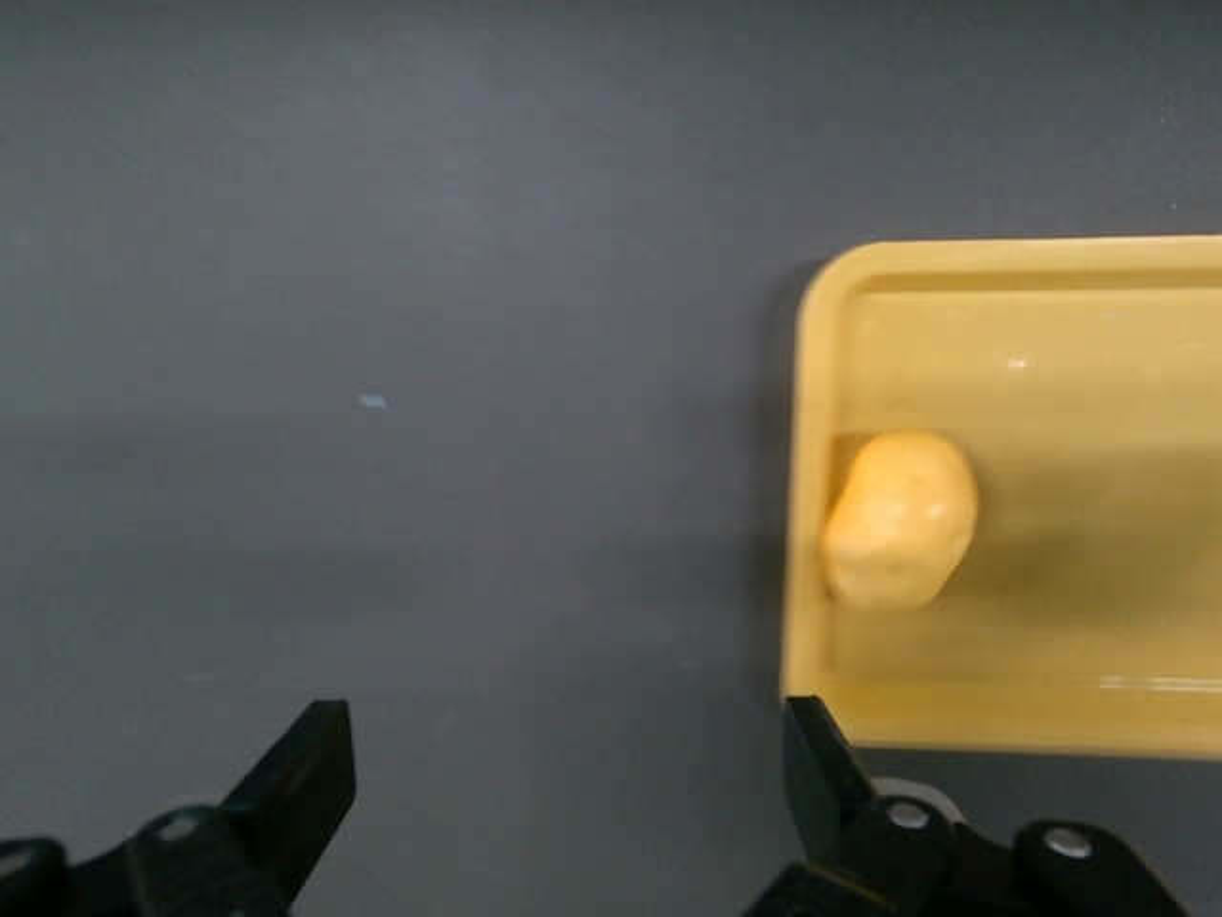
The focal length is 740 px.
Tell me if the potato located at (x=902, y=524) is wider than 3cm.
Yes.
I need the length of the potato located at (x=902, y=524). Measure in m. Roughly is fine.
Probably 0.09m.
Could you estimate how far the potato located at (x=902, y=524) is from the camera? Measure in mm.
Somewhere near 337mm.
